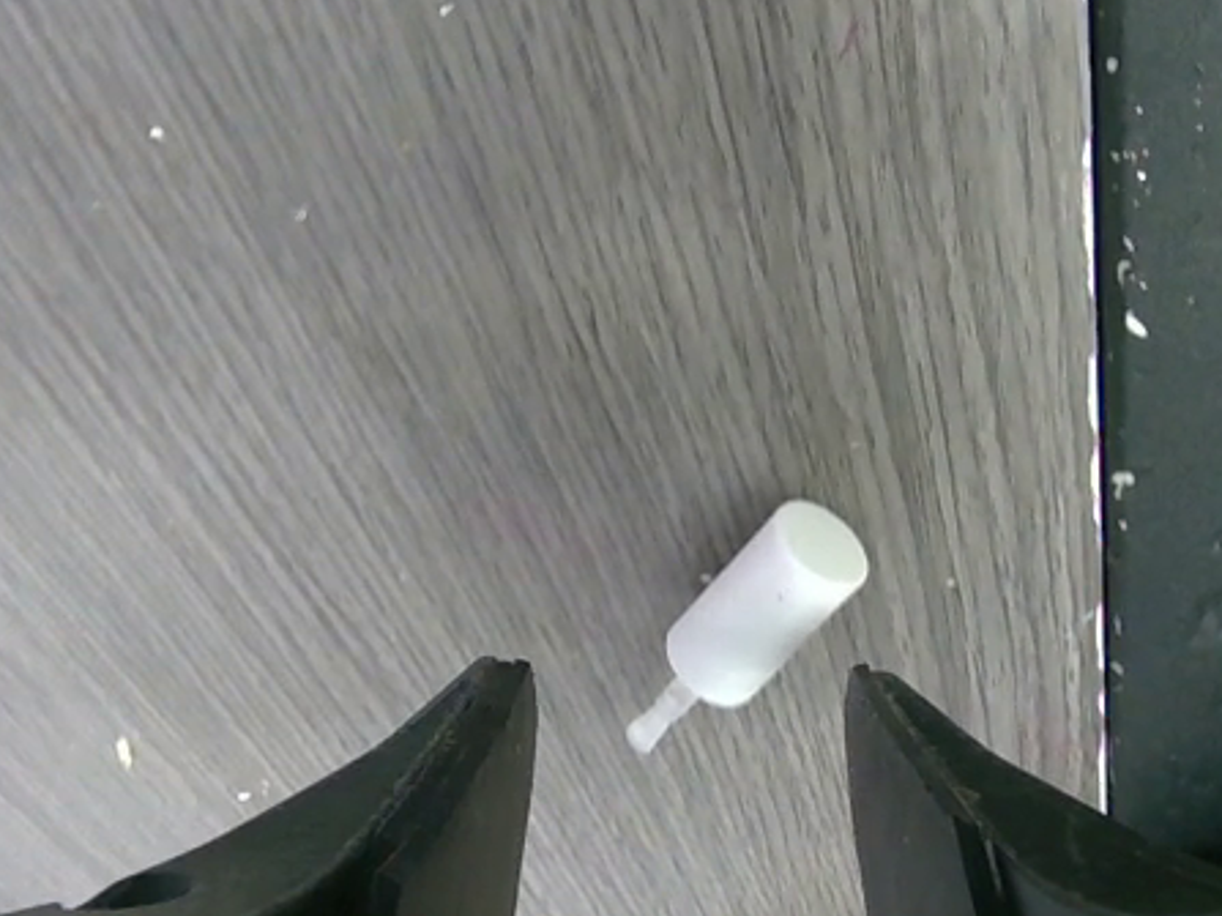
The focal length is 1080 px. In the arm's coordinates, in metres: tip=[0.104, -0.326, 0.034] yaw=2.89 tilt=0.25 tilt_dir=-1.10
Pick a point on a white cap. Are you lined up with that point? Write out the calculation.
White cap: at (799, 570)
Spot straight below the gripper: (696, 647)
Offset right in the image ≈ 0.014 m
Offset up in the image ≈ 0.017 m
Image right, in the arm's axes = (cos(yaw), sin(yaw)) = (cos(2.89), sin(2.89)) = (-0.969, 0.249)
Image up, in the arm's axes = (-sin(yaw), cos(yaw)) = (-0.249, -0.969)
Move = offset right × image right + offset up × image up = 0.014 × (-0.969, 0.249) + 0.017 × (-0.249, -0.969) = (-0.018, -0.013) m
Goal = tip + move = (0.104, -0.326) + (-0.018, -0.013) = (0.086, -0.339) m
Length of the move = √((-0.018)² + (-0.013)²) = 0.022 m
Lined up (within 0.02 m)? 0.022 ≥ 0.02, so no
